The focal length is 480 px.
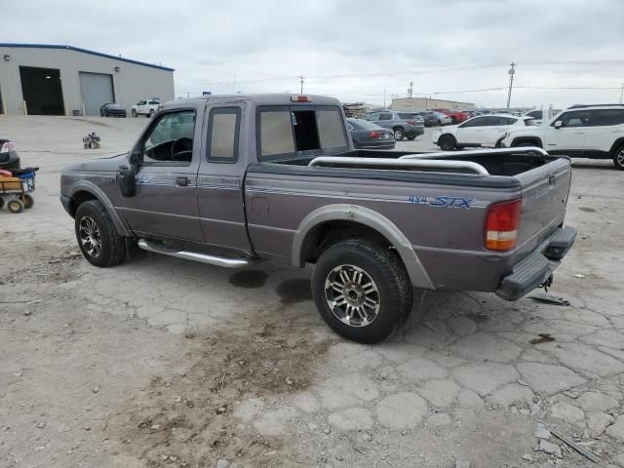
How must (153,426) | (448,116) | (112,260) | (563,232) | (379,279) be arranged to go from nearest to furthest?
(153,426), (379,279), (563,232), (112,260), (448,116)

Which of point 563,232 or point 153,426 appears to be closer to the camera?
point 153,426

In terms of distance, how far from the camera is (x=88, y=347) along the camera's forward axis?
381 cm

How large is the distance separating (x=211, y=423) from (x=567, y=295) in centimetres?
366

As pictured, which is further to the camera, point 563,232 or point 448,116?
point 448,116

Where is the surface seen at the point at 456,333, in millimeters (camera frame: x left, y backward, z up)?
(-1208, -3980, -834)

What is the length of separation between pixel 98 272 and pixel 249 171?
8.58 ft

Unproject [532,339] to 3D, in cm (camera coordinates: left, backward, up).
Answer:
(-178, -385, -85)

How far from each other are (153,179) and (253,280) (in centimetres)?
149

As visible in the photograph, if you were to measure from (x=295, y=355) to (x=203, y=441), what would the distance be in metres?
1.09

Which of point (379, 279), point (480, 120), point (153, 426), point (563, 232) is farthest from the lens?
point (480, 120)

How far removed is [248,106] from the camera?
4.21 m

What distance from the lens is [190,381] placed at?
332cm

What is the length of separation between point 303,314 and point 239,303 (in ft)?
2.25

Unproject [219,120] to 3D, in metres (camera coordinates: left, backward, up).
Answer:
(0.85, -4.38, 1.04)

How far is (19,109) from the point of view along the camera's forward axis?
3862cm

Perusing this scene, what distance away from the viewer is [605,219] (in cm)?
782

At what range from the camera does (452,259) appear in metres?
3.19

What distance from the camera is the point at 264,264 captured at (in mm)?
5754

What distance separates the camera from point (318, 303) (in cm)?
390

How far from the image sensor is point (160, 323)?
424cm

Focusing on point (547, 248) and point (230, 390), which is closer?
point (230, 390)

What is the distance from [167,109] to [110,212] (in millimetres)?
1413
